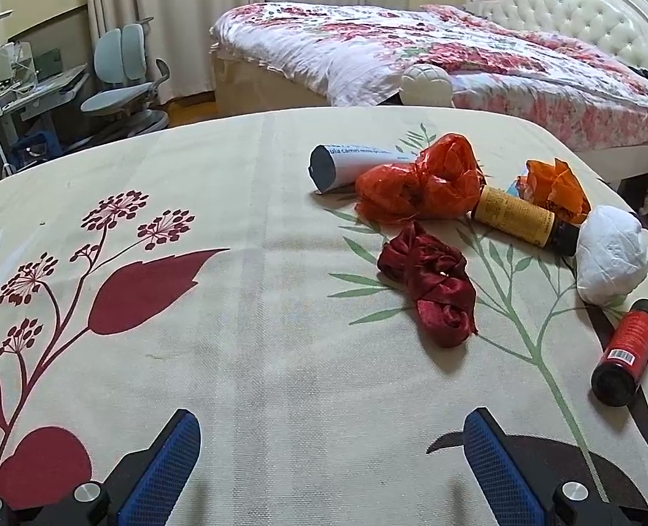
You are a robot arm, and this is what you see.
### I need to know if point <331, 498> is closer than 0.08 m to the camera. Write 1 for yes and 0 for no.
0

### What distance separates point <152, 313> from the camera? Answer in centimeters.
It's about 17.7 cm away.

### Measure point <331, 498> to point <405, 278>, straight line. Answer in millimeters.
Looks like 104 mm.

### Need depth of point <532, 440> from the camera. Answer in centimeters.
I'd estimate 12.1 cm.

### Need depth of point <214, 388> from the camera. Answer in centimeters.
Looks like 14.4 cm.

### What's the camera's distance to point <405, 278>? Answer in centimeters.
Around 17.7 cm.

